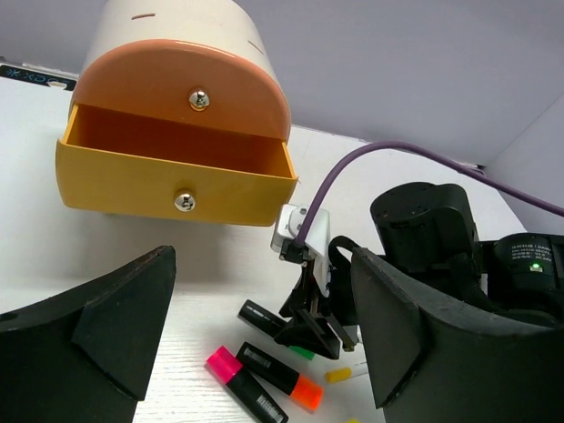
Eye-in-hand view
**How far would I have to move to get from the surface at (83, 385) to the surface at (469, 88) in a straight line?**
Roughly 921 millimetres.

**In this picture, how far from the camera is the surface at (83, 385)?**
Roughly 78 millimetres.

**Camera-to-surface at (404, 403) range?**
Roughly 88 millimetres.

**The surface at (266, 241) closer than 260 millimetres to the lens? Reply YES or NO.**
NO.

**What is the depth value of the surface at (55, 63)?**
Roughly 633 millimetres.

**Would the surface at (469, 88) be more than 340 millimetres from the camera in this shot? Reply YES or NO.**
YES.

